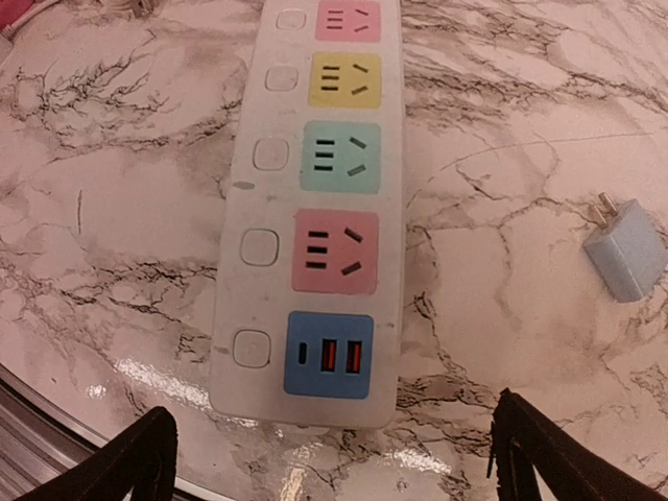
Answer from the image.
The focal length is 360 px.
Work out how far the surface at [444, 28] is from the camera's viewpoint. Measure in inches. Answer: The camera is 7.8 inches from the surface at [444, 28].
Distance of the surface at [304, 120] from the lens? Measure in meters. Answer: It's 0.157 meters away.
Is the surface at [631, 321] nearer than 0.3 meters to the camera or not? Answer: yes
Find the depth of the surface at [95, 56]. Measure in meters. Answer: The surface at [95, 56] sits about 0.210 meters away.
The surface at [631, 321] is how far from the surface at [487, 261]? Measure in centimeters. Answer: My estimate is 11.0 centimeters.
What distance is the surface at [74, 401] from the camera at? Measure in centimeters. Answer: Maybe 16.6 centimeters.
